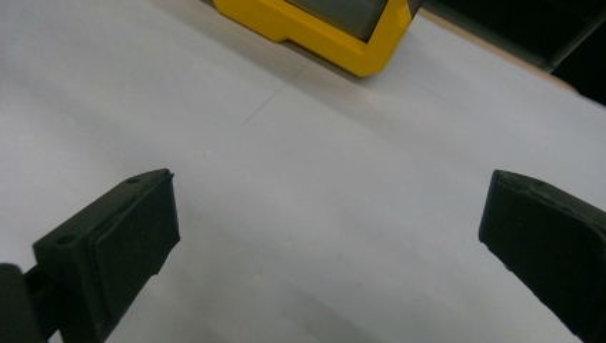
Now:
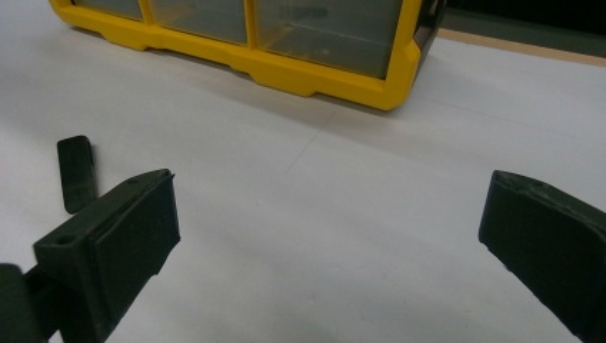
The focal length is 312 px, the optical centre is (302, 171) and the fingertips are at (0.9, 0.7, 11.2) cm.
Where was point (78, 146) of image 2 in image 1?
out of view
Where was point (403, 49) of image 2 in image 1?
[397, 11]
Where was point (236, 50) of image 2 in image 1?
out of view
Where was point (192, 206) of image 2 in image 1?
[121, 146]
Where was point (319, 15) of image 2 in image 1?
out of view
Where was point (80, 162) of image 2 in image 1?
out of view
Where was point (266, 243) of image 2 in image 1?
[212, 204]
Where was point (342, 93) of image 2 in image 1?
[317, 47]
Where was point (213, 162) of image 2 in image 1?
[155, 95]
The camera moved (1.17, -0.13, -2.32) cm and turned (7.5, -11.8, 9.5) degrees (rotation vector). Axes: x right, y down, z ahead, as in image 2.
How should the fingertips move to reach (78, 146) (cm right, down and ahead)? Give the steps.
In image 1: out of view, so can't triangulate
Depth by eye ≈ 19.7 cm
Right of the camera ≈ -14.3 cm
Down from the camera ≈ -1.6 cm
Offset = (right, down, depth) - fingertips = (-14.3, -1.6, 19.7) - (0.9, 0.7, 11.2) = (-15.2, -2.3, 8.5) cm
Is that point where the fingertips would close? no
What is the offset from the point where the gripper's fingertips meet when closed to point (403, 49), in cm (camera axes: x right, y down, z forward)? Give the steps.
In image 1: (397, 11)
Lens distortion: small
Corrected for the turn = (397, 11) rotated by (-7.5, 11.8, -9.5) degrees = (438, 31)
Shift in x = 438 - 403 = 35 px
Pixels from centre = 438 - 302 = 136 px
Depth = (focal length · move right - pixels from centre · move ahead) / shift = (312 · 1.17 - 136 · (-2.32)) / 35 = (365.04 - (-315.52)) / 35 = 680.56 / 35 = 19.4 cm
Right of the camera = (x - centre x) · depth / focal length = (403 - 302) · 19.4 / 312 = 6.3 cm
Down from the camera = (y - centre y) · depth / focal length = (49 - 171) · 19.4 / 312 = -7.6 cm
Offset = (right, down, depth) - fingertips = (6.3, -7.6, 19.4) - (0.9, 0.7, 11.2) = (5.4, -8.3, 8.2) cm
Is that point where the fingertips would close? no
